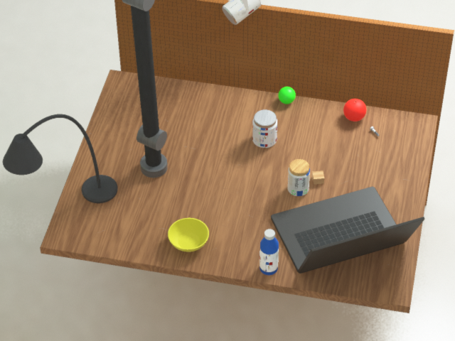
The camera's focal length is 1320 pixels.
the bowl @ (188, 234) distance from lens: 3.98 m
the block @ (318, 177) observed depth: 4.10 m
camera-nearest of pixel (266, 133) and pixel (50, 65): pixel (266, 133)
